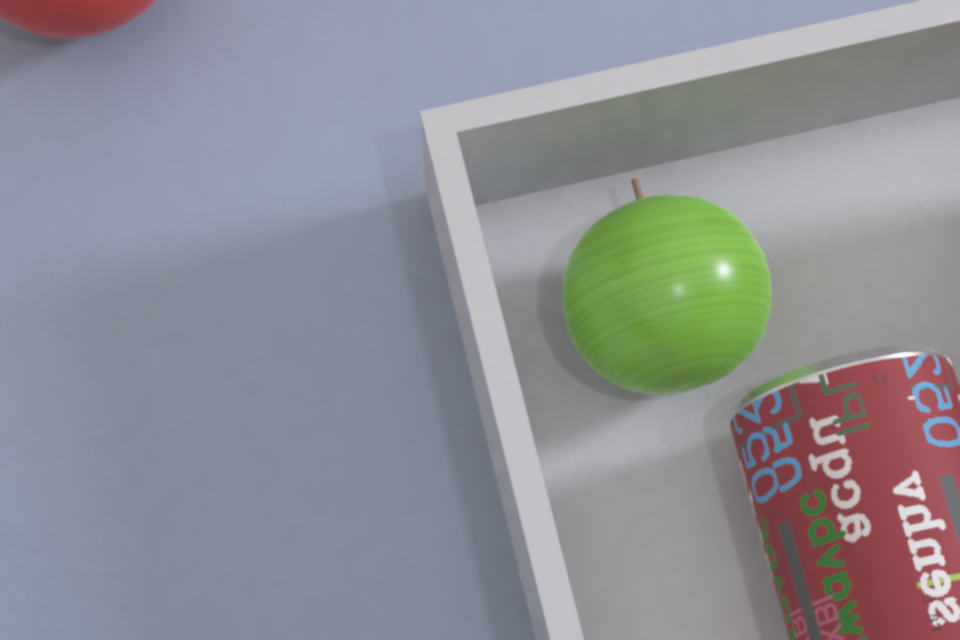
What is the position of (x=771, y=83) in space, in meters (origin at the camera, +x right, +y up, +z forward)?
(0.097, 0.078, 0.741)

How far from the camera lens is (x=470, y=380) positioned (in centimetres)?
77.0

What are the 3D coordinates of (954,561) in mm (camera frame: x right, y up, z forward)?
(143, -73, 675)

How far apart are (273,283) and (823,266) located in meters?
0.192

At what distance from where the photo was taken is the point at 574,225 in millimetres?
784

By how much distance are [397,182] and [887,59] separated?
0.576ft

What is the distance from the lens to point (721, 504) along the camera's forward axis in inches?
29.68

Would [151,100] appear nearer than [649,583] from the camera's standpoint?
No

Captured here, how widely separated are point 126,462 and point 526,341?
0.143 meters

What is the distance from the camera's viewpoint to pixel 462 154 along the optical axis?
737mm

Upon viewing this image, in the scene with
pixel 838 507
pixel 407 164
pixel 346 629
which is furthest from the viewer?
pixel 407 164

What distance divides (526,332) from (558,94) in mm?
93

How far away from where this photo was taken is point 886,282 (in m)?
0.777

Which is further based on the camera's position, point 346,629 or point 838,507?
point 346,629

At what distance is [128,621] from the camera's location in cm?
74.6

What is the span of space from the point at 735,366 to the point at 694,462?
4.4 cm

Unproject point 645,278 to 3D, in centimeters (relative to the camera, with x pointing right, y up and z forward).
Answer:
(5.2, 1.3, 70.7)

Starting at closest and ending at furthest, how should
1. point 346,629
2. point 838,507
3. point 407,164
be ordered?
point 838,507
point 346,629
point 407,164

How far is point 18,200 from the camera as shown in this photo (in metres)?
0.791

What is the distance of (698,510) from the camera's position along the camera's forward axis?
2.472ft

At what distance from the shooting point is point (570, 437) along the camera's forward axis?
2.497 ft

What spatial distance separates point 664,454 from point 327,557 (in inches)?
4.69
